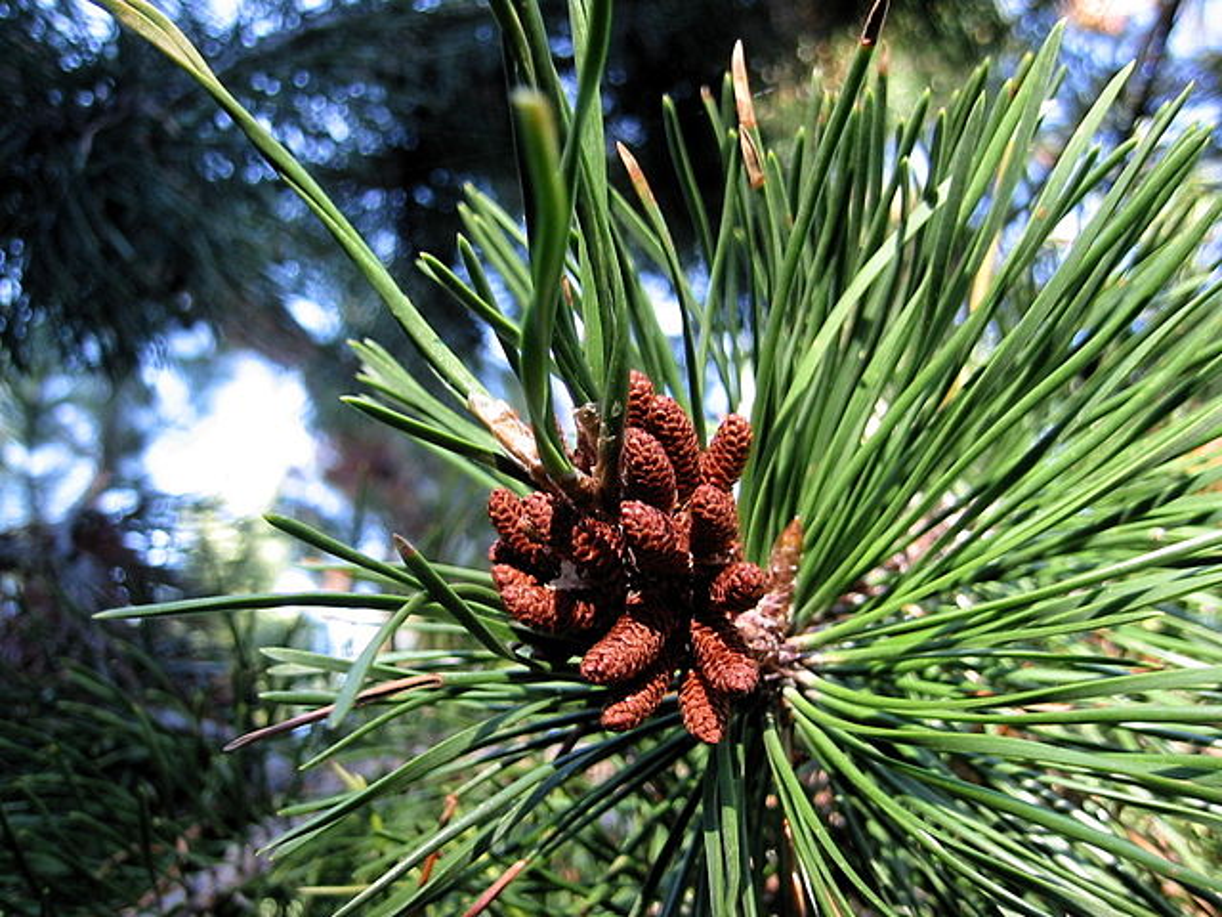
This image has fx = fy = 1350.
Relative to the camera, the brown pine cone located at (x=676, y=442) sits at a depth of 20.5cm.
